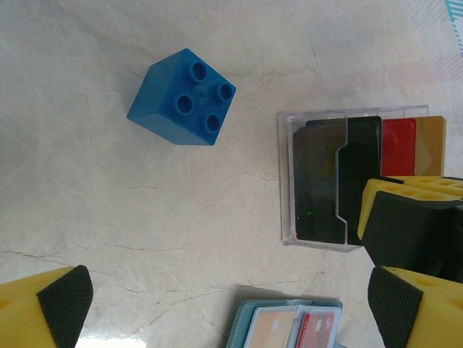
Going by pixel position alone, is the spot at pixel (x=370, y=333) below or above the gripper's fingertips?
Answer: below
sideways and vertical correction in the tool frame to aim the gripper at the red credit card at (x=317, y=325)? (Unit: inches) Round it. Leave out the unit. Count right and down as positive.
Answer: (3, 6)
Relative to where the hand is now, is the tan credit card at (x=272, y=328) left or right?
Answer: right
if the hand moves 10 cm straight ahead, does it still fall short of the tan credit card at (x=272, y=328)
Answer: nope
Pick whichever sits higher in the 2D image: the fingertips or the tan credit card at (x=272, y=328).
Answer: the fingertips
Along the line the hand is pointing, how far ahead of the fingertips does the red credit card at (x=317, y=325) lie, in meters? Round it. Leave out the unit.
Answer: 0.10
